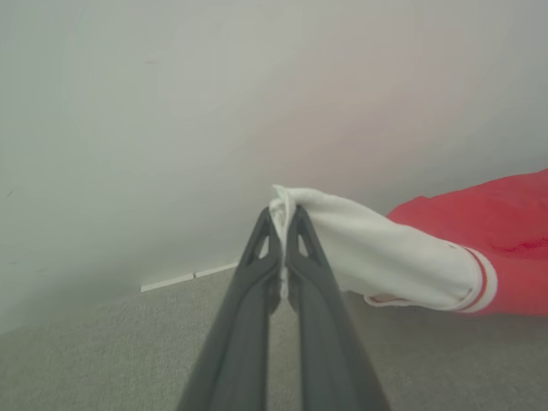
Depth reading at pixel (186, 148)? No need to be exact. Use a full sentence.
The distance between the lens and pixel (186, 148) is 41 cm.
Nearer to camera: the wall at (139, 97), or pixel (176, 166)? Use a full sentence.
In the comparison between the wall at (139, 97) and pixel (176, 166), the closer to the camera is the wall at (139, 97).
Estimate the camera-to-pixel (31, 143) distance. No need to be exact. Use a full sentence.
The camera sees pixel (31, 143) at a depth of 39 cm.
